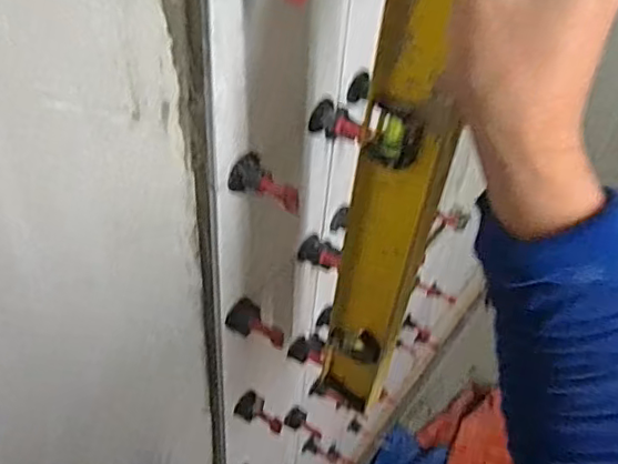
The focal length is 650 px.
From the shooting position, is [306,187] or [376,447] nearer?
[306,187]

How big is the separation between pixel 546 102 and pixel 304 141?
0.272 metres

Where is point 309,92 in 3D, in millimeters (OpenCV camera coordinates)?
(0, -105, 488)

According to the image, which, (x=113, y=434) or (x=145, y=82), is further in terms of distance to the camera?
(x=113, y=434)

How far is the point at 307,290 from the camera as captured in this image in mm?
669

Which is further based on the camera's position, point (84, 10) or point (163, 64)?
point (163, 64)

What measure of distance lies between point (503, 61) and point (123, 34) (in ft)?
0.642

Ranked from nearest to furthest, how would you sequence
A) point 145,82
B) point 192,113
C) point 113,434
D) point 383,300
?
1. point 145,82
2. point 192,113
3. point 383,300
4. point 113,434

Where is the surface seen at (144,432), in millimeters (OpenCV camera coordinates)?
(-146, 178, 569)

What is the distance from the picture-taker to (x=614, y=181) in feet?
6.322

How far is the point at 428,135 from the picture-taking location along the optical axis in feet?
1.225

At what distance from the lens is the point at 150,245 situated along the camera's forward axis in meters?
0.446

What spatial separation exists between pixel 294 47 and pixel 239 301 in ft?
0.705

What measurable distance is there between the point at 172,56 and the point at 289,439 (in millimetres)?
648

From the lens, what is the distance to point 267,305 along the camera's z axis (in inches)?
24.15

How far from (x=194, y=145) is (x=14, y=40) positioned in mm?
157

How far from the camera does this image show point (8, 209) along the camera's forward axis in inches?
12.87

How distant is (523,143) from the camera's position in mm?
272

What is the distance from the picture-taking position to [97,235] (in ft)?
1.287

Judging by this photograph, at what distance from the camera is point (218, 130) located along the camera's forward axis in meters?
0.413

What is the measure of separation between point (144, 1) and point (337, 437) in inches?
36.64

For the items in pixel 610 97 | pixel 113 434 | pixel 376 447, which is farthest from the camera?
pixel 610 97

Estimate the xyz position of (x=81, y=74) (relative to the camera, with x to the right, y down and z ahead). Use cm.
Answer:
(-11.7, -8.1, 32.9)
